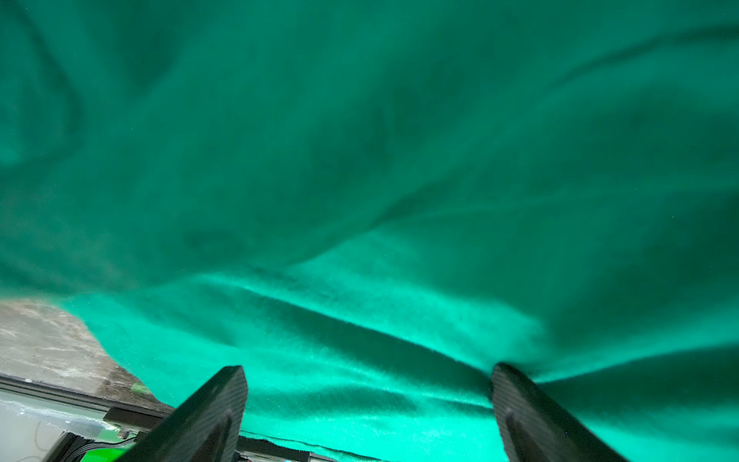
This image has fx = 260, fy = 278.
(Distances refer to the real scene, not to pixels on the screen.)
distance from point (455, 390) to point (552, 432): 3.4 cm.
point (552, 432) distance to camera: 6.4 cm.
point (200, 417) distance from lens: 7.1 cm.
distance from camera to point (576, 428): 6.4 cm.
